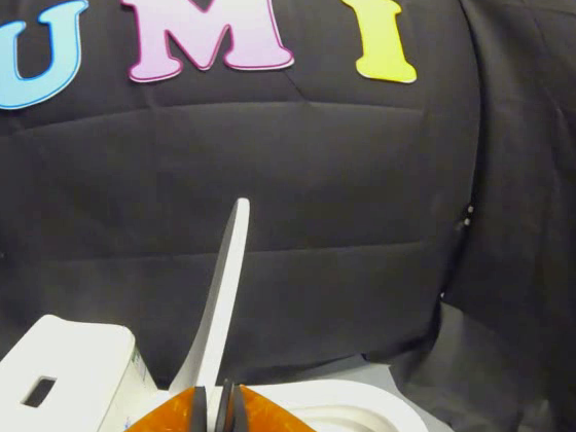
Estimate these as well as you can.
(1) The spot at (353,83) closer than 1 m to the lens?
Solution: yes
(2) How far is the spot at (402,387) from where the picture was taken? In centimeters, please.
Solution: Approximately 115.9 cm.
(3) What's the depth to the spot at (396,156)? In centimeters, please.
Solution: About 82.6 cm from the camera.
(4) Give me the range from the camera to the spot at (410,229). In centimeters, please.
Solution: About 91.1 cm from the camera.
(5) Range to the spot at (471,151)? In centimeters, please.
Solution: The depth is 85.1 cm.
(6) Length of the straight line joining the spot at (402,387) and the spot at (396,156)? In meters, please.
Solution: Roughly 1.052 m.
